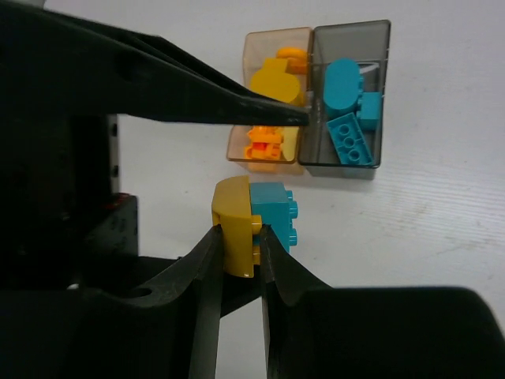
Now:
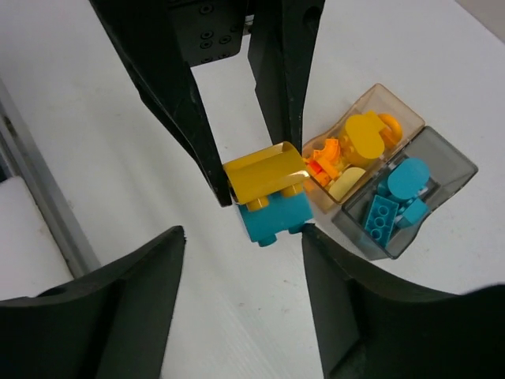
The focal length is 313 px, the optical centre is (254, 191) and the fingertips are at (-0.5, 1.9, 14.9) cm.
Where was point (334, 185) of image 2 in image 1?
[285, 146]
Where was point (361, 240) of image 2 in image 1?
[347, 172]
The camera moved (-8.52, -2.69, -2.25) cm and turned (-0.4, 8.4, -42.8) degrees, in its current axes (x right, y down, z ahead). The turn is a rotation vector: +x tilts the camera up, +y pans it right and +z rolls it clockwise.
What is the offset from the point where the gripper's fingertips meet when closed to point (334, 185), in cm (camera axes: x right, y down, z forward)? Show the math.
Match in image 1: (285, 146)
Lens distortion: small
Corrected for the turn = (285, 146) rotated by (0.4, -8.4, 42.8) degrees = (266, 161)
Disparity in x = 266 - 334 = -68 px
Pixels from centre = 266 - 254 = 12 px
Depth = (focal length * move right - pixels from centre * move ahead) / disparity = (313 * (-8.52) - 12 * (-2.25)) / (-68) = (-2666.76 - (-27)) / (-68) = -2639.76 / (-68) = 38.8 cm
Right of the camera ~ 10.1 cm
Down from the camera ~ -0.7 cm
Offset = (right, down, depth) - fingertips = (10.1, -0.7, 38.8) - (-0.5, 1.9, 14.9) = (10.6, -2.6, 23.9) cm
Is that point where the fingertips would close? no
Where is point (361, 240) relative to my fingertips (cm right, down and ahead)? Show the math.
Match in image 1: (347, 172)
Lens distortion: small
Corrected for the turn = (347, 172) rotated by (0.4, -8.4, 42.8) degrees = (292, 221)
Disparity in x = 292 - 361 = -69 px
Pixels from centre = 292 - 254 = 38 px
Depth = (focal length * move right - pixels from centre * move ahead) / disparity = (313 * (-8.52) - 38 * (-2.25)) / (-69) = (-2666.76 - (-85.5)) / (-69) = -2581.26 / (-69) = 37.4 cm
Right of the camera = (x - centre x) * depth / focal length = (361 - 254) * 37.4 / 313 = 12.8 cm
Down from the camera = (y - centre y) * depth / focal length = (240 - 191) * 37.4 / 313 = 5.9 cm
Offset = (right, down, depth) - fingertips = (12.8, 5.9, 37.4) - (-0.5, 1.9, 14.9) = (13.3, 4.0, 22.5) cm
Is that point where the fingertips would close? no
